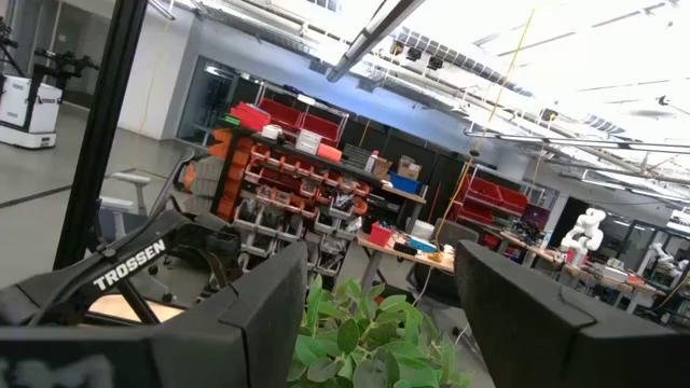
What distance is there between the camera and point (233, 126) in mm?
2578

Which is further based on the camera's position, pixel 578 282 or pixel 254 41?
pixel 254 41

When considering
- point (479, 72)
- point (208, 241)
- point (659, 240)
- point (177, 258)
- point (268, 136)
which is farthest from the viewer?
point (659, 240)

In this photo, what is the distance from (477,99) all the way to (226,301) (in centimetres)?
523.7

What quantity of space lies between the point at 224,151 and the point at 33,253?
1360 millimetres

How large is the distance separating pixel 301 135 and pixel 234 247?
5.780 ft

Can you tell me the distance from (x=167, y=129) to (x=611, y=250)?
21.662 ft

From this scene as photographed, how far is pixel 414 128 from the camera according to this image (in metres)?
5.210

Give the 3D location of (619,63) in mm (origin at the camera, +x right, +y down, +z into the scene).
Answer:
(2697, -1312, 3414)

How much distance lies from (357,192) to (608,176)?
4.482 m

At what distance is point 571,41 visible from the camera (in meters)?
3.360

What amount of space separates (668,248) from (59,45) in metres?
7.959

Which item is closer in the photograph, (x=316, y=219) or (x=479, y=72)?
(x=316, y=219)

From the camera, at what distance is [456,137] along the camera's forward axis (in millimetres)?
5264

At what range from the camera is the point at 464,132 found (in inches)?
204.59

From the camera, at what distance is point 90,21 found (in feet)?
13.029

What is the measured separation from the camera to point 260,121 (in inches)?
105.76

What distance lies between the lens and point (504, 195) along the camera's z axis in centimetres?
503.9

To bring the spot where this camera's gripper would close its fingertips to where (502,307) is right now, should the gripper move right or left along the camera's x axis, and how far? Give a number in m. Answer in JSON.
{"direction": "right", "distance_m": 0.025}

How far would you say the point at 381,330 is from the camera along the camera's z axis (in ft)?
1.069

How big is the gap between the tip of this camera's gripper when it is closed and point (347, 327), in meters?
0.200

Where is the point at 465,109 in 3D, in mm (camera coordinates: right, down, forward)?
(1686, -1225, 4939)

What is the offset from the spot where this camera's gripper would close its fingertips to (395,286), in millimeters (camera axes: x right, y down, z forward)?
(447, 827, 3159)

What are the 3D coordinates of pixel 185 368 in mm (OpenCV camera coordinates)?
(-19, 21, 42)

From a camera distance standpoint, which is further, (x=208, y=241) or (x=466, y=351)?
(x=466, y=351)

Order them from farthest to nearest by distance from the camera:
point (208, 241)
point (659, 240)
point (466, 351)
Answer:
point (659, 240) → point (466, 351) → point (208, 241)

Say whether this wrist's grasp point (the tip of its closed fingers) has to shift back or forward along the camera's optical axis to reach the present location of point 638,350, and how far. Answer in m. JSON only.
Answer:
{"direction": "back", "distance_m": 0.063}
